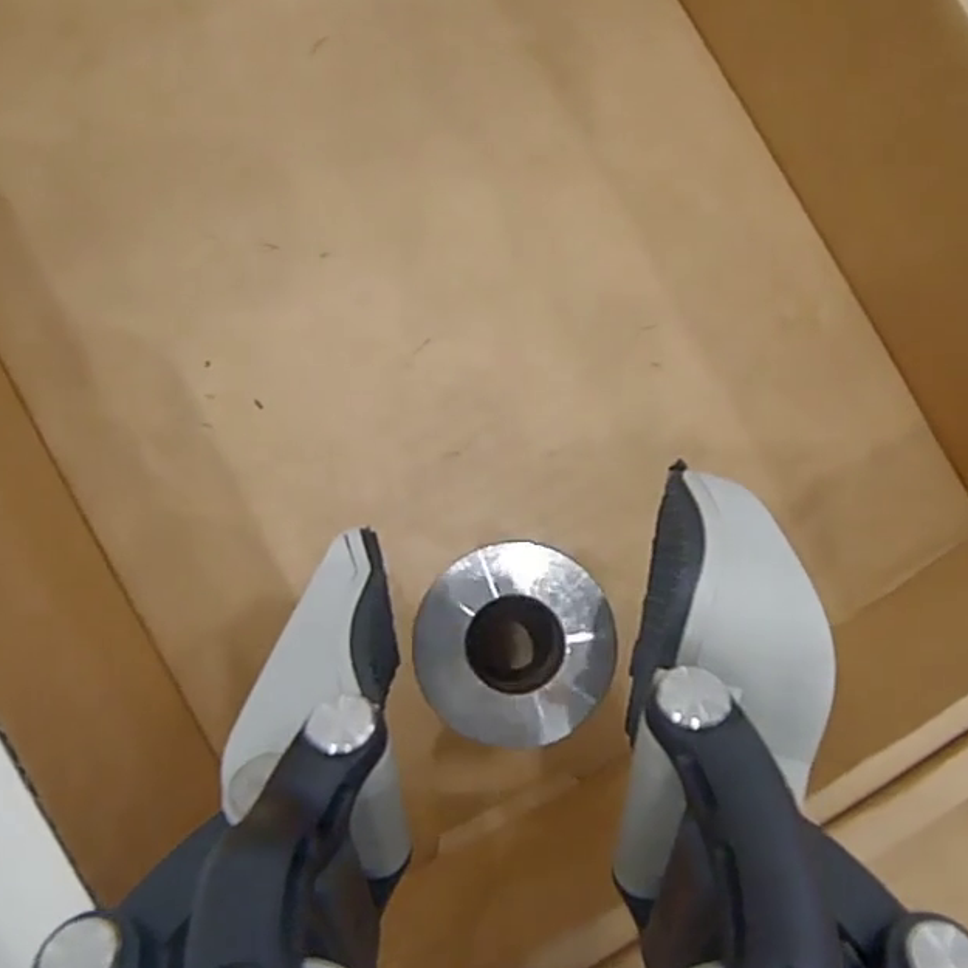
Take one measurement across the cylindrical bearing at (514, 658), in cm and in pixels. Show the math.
Real size ≈ 3.6 cm
Opposite edges: (514, 541), (514, 747)
Size in the image = 747 - 541 = 206 px
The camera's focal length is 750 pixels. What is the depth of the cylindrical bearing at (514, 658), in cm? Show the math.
Depth = focal length × real size / size in the image = 750 × 3.6 / 206 = 13.1 cm
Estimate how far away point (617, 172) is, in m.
0.191
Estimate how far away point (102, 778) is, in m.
0.132
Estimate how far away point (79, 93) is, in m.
0.183
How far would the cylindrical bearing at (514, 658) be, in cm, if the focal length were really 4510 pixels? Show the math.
Depth = focal length × real size / size in the image = 4510 × 3.6 / 206 = 78.8 cm
